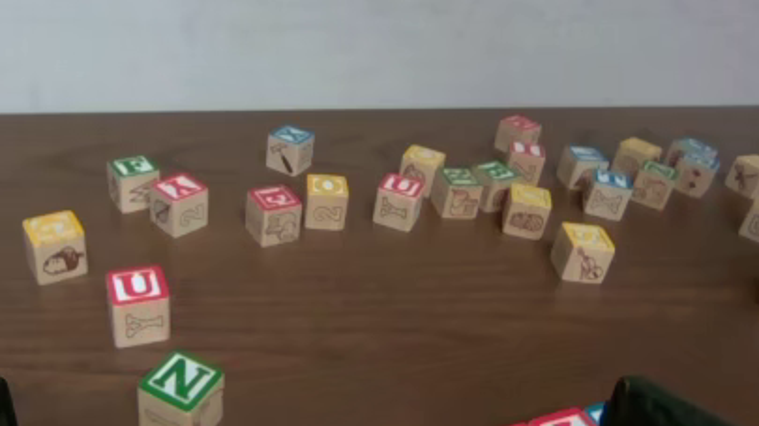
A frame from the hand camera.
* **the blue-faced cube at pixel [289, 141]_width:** 3.8 centimeters
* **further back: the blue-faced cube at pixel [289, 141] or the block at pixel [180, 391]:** The blue-faced cube
